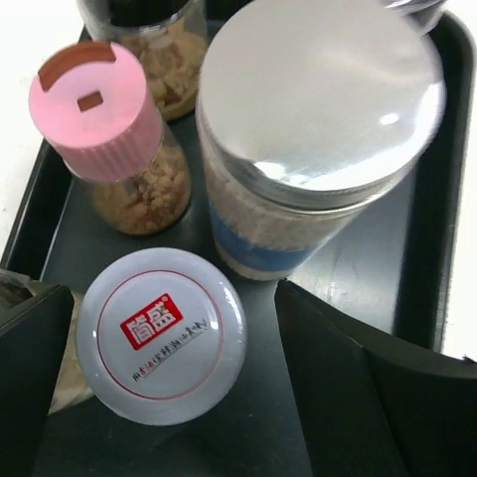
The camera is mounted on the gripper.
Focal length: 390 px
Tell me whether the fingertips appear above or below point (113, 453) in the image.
above
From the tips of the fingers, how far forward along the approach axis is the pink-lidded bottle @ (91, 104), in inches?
roughly 2.0 in
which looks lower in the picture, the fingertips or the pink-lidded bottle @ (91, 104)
the fingertips
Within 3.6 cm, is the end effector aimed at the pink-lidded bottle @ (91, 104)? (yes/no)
no
